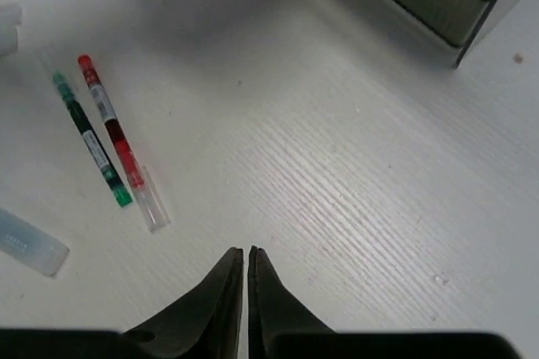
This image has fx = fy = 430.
<question>What's the spacing between the jaw tips and the red-marked pen located at (138,177), in mm?</question>
<answer>164 millimetres</answer>
